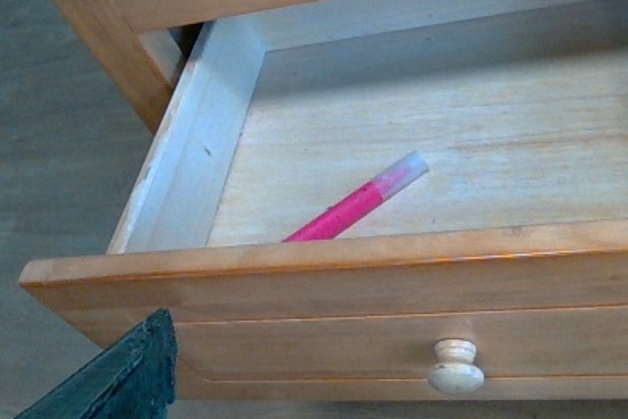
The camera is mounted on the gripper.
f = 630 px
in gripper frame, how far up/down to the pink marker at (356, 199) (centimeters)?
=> The up/down offset of the pink marker at (356, 199) from the tool axis, in the gripper's frame, is 13.6 centimeters down.
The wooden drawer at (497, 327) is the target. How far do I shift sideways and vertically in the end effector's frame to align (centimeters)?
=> The gripper should go 4.6 centimeters to the right and 11.8 centimeters down.
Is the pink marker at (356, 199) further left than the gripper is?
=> yes
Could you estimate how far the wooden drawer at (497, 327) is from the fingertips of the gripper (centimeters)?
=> About 17.9 centimeters.
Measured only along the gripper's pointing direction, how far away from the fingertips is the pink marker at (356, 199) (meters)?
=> The pink marker at (356, 199) is 0.260 meters ahead.
